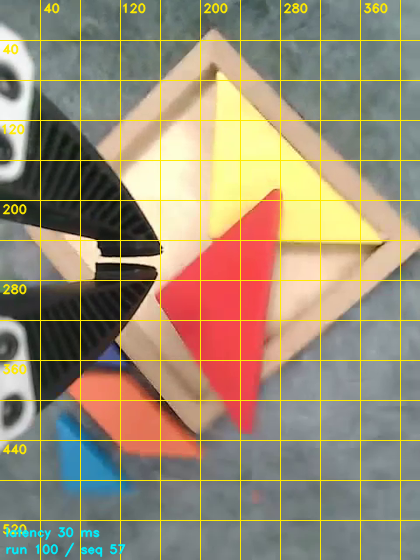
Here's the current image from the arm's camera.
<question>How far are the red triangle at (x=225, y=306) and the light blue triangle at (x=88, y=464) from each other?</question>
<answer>Approximately 0.098m.</answer>
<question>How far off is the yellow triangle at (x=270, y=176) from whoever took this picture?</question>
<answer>Approximately 0.159m.</answer>
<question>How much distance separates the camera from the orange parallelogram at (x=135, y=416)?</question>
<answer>Approximately 0.175m.</answer>
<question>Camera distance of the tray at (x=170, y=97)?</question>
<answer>Approximately 0.165m.</answer>
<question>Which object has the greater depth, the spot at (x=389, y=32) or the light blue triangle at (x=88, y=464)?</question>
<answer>The light blue triangle at (x=88, y=464).</answer>
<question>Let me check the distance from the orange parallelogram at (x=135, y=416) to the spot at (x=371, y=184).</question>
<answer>Approximately 0.140m.</answer>
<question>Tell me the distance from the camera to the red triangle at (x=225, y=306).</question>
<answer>Approximately 0.159m.</answer>
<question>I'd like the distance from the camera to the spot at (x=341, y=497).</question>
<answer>Approximately 0.170m.</answer>
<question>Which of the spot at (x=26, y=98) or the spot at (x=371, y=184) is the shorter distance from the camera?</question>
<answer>The spot at (x=26, y=98).</answer>
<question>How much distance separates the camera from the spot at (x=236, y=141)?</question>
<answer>Approximately 0.161m.</answer>
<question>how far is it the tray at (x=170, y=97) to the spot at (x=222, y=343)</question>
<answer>Approximately 0.104m.</answer>
